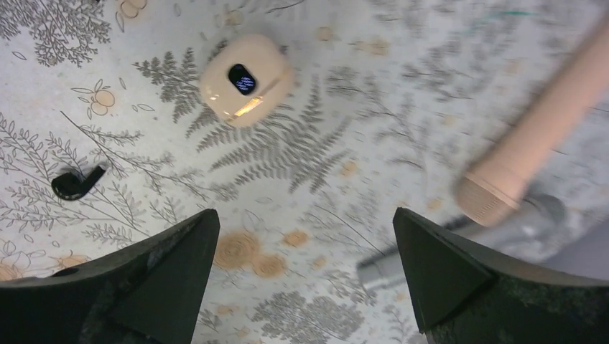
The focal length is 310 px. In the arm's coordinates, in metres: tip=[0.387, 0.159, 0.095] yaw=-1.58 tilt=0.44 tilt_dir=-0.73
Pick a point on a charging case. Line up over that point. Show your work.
Charging case: at (248, 74)
Spot straight below the gripper: (268, 137)
Gap right in the image ≈ -0.012 m
Gap up in the image ≈ 0.051 m
Image right, in the arm's axes = (cos(yaw), sin(yaw)) = (cos(-1.58), sin(-1.58)) = (-0.009, -1.000)
Image up, in the arm's axes = (-sin(yaw), cos(yaw)) = (1.000, -0.009)
Move = gap right * image right + gap up * image up = -0.012 * (-0.009, -1.000) + 0.051 * (1.000, -0.009) = (0.051, 0.012) m
New position = tip + move = (0.387, 0.159) + (0.051, 0.012) = (0.438, 0.171) m
Length of the move = sqrt(0.051^2 + 0.012^2) = 0.052 m
Lined up before moving (within 0.02 m)? 0.052 >= 0.02, so no
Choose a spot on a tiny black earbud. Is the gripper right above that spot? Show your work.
Tiny black earbud: at (70, 186)
Spot straight below the gripper: (268, 137)
Gap right in the image ≈ -0.129 m
Gap up in the image ≈ -0.011 m
Image right, in the arm's axes = (cos(yaw), sin(yaw)) = (cos(-1.58), sin(-1.58)) = (-0.009, -1.000)
Image up, in the arm's axes = (-sin(yaw), cos(yaw)) = (1.000, -0.009)
Move = gap right * image right + gap up * image up = -0.129 * (-0.009, -1.000) + (-0.011) * (1.000, -0.009) = (-0.010, 0.129) m
New position = tip + move = (0.387, 0.159) + (-0.010, 0.129) = (0.377, 0.288) m
Length of the move = sqrt((-0.010)^2 + 0.129^2) = 0.129 m
Lined up (within 0.02 m)? 0.129 >= 0.02, so no
